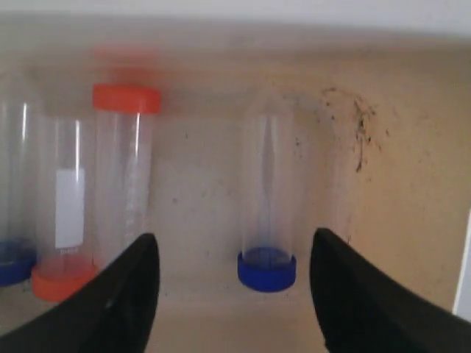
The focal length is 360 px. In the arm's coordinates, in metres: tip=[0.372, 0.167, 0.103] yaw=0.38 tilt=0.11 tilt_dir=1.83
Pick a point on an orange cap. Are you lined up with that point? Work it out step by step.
Orange cap: at (113, 97)
Going straight down, the gripper lands at: (229, 174)
Error right in the image ≈ -0.062 m
Error up in the image ≈ 0.044 m
Image right, in the arm's axes = (cos(yaw), sin(yaw)) = (cos(0.38), sin(0.38)) = (0.929, 0.371)
Image up, in the arm's axes = (-sin(yaw), cos(yaw)) = (-0.371, 0.929)
Move = error right * image right + error up * image up = -0.062 * (0.929, 0.371) + 0.044 * (-0.371, 0.929) = (-0.074, 0.018) m
Target = tip + move = (0.372, 0.167) + (-0.074, 0.018) = (0.298, 0.185) m
Distance to move = sqrt((-0.074)^2 + 0.018^2) = 0.076 m
Lined up (within 0.02 m)? 0.076 >= 0.02, so no
